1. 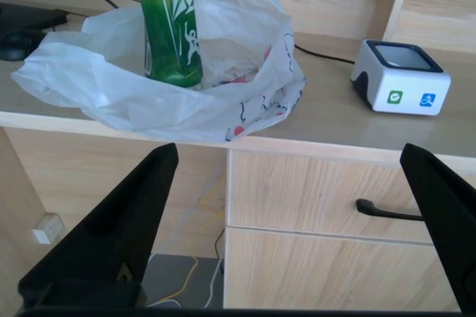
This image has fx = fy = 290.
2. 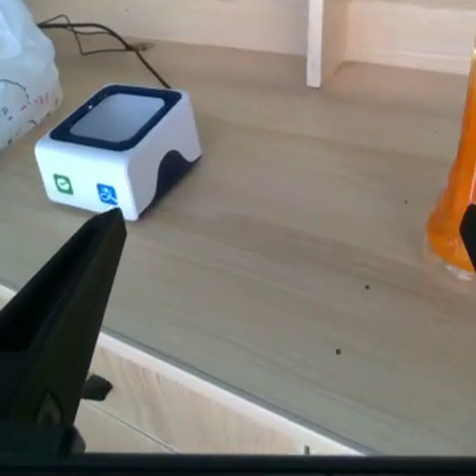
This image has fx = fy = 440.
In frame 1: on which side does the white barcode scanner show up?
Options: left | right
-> right
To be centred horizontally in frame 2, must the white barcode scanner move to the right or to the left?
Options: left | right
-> right
